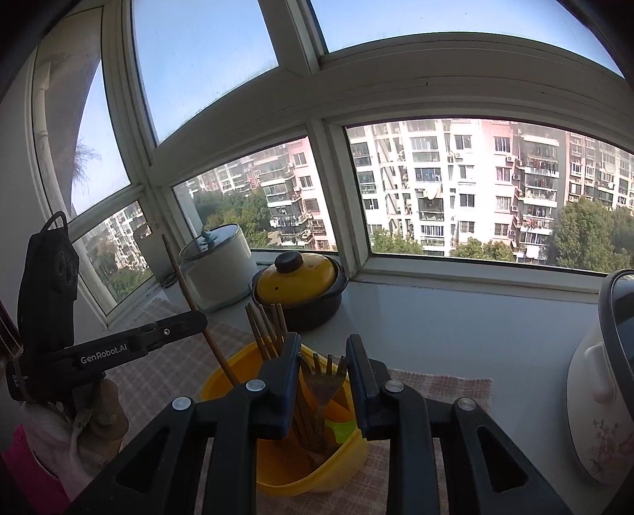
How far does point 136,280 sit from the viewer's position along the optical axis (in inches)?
29.80

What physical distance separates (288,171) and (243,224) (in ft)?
0.823

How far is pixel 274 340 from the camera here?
221 millimetres

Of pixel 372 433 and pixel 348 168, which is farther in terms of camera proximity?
pixel 348 168

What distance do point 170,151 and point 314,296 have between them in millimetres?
625

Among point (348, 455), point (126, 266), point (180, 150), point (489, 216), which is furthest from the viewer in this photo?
point (126, 266)

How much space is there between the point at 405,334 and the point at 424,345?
1.51 inches

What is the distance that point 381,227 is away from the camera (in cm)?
49.1

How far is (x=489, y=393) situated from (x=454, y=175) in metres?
0.352

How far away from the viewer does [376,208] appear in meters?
0.470

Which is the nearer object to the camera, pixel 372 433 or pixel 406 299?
pixel 372 433

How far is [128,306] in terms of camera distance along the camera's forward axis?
70.0 cm

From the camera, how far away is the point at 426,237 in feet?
1.496

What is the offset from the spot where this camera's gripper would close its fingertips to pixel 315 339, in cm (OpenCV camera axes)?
(-0.8, 7.3, 28.1)

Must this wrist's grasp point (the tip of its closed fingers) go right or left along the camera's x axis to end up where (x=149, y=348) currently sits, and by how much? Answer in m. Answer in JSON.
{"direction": "left", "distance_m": 0.108}

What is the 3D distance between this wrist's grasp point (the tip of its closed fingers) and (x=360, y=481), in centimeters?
21.0

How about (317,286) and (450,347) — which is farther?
(317,286)

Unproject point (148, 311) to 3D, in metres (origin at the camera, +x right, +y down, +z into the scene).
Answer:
(-0.555, 0.116, 0.646)

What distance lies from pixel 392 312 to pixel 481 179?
29.2 cm

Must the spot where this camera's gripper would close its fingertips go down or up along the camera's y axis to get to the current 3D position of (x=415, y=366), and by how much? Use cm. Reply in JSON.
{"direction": "down", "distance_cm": 9.4}

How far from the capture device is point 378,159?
407 mm

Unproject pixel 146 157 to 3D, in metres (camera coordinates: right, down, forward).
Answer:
(-0.617, -0.423, 0.633)

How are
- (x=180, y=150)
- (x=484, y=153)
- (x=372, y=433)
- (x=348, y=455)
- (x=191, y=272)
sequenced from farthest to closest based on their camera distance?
(x=180, y=150)
(x=191, y=272)
(x=484, y=153)
(x=348, y=455)
(x=372, y=433)

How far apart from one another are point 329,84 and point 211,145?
33.3 centimetres

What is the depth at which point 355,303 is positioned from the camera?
46.4 centimetres

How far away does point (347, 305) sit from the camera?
1.525ft

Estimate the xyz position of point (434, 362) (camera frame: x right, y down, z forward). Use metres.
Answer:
(0.166, 0.125, 0.310)
